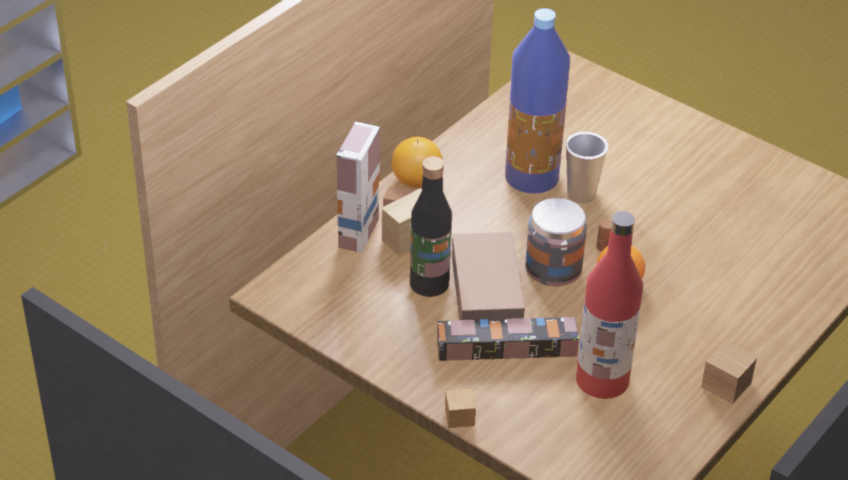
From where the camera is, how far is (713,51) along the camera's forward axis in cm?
417.2

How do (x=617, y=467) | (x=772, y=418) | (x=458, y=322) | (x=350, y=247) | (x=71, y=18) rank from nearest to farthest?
(x=617, y=467), (x=458, y=322), (x=350, y=247), (x=772, y=418), (x=71, y=18)

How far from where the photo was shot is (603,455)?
91.42 inches

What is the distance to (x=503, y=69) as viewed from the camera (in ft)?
13.448

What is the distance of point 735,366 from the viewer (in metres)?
2.380

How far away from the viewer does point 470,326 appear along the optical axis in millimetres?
2449

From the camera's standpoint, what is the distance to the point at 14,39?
3650 mm

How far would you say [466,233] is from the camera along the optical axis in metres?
2.578

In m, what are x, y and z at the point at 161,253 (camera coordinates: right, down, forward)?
(-0.398, 0.020, 2.608)

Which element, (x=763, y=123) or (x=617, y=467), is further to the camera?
(x=763, y=123)

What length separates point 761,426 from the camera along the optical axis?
326.2cm

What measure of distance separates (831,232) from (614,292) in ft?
1.838

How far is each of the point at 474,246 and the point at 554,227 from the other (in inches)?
5.11

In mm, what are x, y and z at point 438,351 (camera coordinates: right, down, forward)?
(21, 159, 2452)

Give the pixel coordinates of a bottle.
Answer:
[537, 108]

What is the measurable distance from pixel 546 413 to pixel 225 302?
67.3 centimetres

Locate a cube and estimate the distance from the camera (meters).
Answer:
(728,372), 2.371 meters

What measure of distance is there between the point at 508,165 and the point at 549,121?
0.406ft

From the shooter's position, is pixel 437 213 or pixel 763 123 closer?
pixel 437 213
